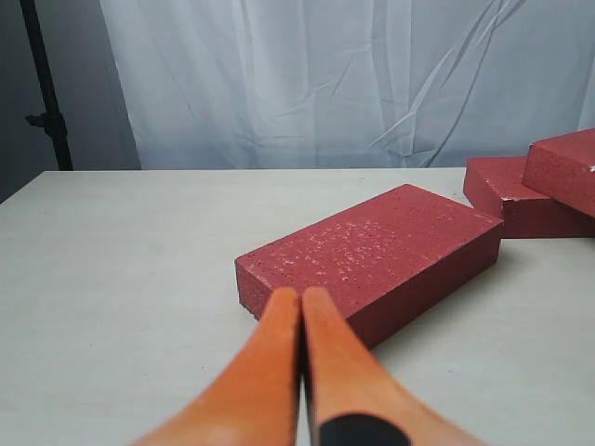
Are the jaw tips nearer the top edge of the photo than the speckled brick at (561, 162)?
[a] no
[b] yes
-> a
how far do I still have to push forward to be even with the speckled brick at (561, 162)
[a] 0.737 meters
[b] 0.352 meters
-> b
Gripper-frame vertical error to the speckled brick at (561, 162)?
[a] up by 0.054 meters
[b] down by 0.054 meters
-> b
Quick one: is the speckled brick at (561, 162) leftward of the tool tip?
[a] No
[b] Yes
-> a
